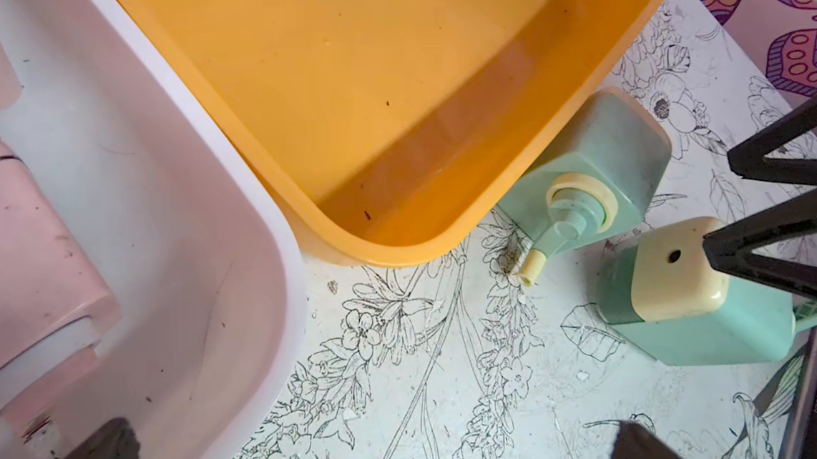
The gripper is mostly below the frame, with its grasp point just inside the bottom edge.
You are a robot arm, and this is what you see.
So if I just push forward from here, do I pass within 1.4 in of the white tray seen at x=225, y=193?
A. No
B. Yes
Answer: A. No
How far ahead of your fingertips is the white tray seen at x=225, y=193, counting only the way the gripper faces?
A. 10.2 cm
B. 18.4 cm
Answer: A. 10.2 cm
